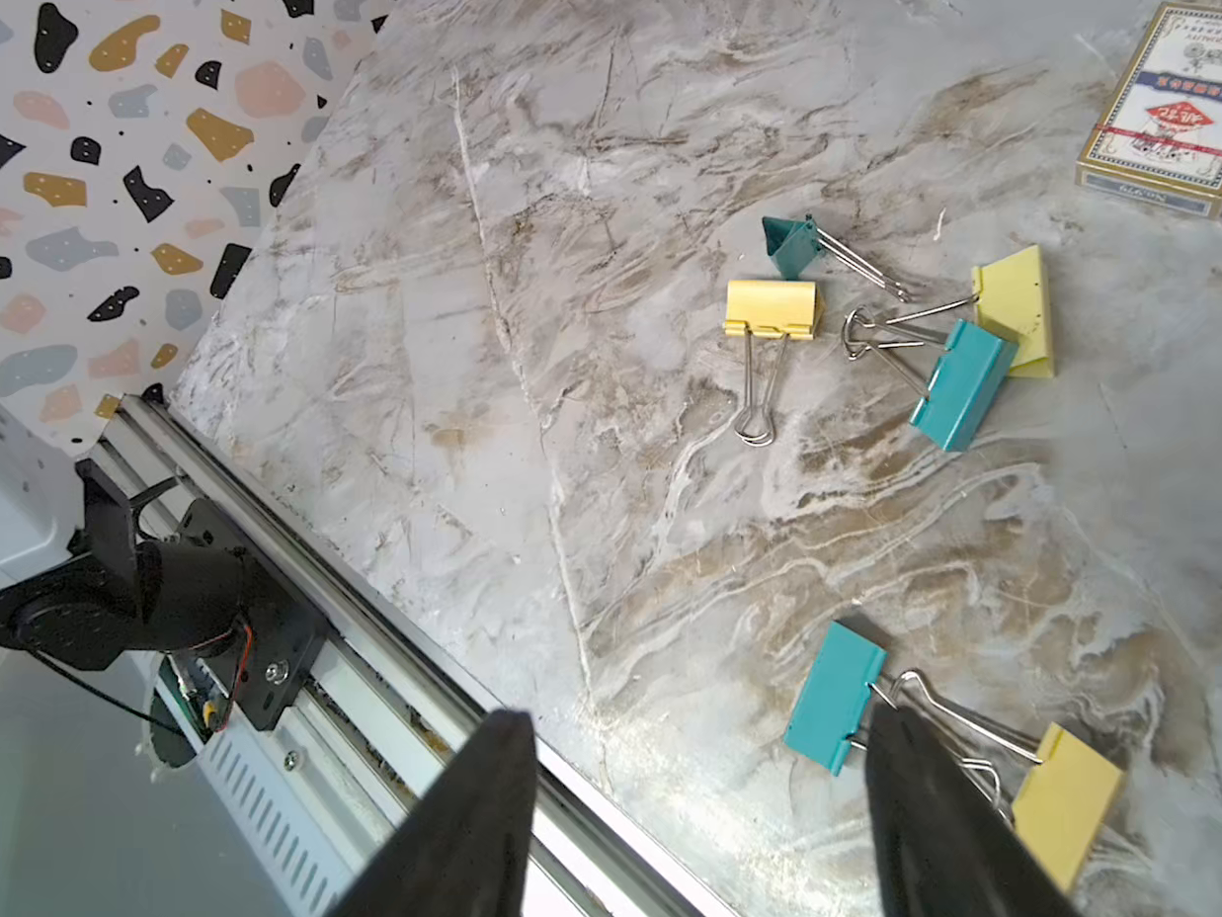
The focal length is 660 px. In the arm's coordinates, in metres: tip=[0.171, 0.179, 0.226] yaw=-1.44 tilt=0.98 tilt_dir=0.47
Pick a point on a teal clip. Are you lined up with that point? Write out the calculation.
Teal clip: at (832, 701)
Going straight down, the gripper lands at: (941, 714)
Offset right in the image: about -0.041 m
Offset up in the image: about 0.004 m
Image right, in the arm's axes = (cos(yaw), sin(yaw)) = (cos(-1.44), sin(-1.44)) = (0.130, -0.991)
Image up, in the arm's axes = (-sin(yaw), cos(yaw)) = (0.991, 0.130)
Move = offset right * image right + offset up * image up = -0.041 * (0.130, -0.991) + 0.004 * (0.991, 0.130) = (-0.001, 0.041) m
Goal = tip + move = (0.171, 0.179) + (-0.001, 0.041) = (0.170, 0.220) m
Distance to move = sqrt((-0.001)^2 + 0.041^2) = 0.041 m
Lined up (within 0.02 m)? 0.041 >= 0.02, so no
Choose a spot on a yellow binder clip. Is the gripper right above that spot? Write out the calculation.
Yellow binder clip: at (766, 305)
Going straight down, the gripper lands at: (941, 714)
Offset right in the image: about -0.061 m
Offset up in the image: about 0.180 m
Image right, in the arm's axes = (cos(yaw), sin(yaw)) = (cos(-1.44), sin(-1.44)) = (0.130, -0.991)
Image up, in the arm's axes = (-sin(yaw), cos(yaw)) = (0.991, 0.130)
Move = offset right * image right + offset up * image up = -0.061 * (0.130, -0.991) + 0.180 * (0.991, 0.130) = (0.170, 0.084) m
Goal = tip + move = (0.171, 0.179) + (0.170, 0.084) = (0.341, 0.263) m
Distance to move = sqrt(0.170^2 + 0.084^2) = 0.190 m
Lined up (within 0.02 m)? 0.190 >= 0.02, so no
